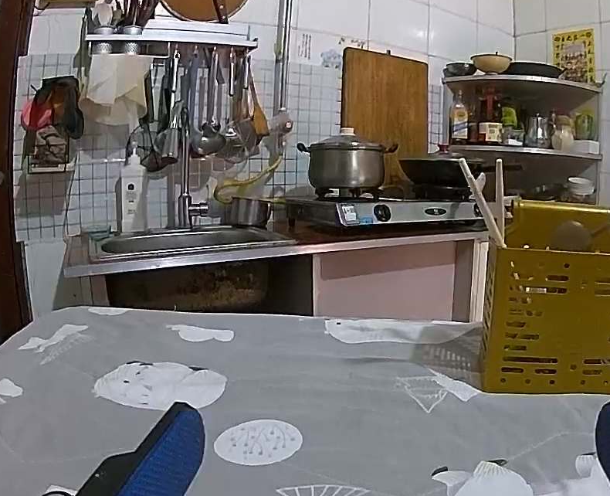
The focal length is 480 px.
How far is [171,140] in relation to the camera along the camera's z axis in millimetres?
1460

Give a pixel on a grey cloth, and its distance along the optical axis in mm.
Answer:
(336, 399), 375 mm

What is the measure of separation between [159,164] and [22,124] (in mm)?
504

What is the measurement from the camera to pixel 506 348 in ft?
1.22

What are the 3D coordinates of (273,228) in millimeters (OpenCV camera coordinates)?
(-99, -62, 1503)

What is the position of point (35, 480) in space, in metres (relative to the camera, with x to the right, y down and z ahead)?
(-0.180, 0.141, 0.244)

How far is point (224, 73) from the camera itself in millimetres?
1566

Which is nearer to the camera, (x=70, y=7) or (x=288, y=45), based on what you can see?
(x=70, y=7)

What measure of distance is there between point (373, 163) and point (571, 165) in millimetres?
1131

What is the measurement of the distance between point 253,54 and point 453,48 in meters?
1.01

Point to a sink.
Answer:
(188, 239)

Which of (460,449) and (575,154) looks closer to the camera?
(460,449)

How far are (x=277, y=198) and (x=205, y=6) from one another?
2.456ft

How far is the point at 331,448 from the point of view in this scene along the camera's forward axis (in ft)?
1.00

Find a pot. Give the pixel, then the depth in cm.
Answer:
(347, 162), 144.4 cm

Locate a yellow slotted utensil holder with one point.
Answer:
[566,321]

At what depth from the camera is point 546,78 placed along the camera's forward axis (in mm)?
1793

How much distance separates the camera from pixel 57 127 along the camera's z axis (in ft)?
4.20

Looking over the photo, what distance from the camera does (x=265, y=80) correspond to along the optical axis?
1.67m

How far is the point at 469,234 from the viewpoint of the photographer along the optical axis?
1448mm

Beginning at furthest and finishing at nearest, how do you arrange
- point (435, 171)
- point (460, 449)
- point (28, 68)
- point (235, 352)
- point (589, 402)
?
point (435, 171) → point (28, 68) → point (235, 352) → point (589, 402) → point (460, 449)
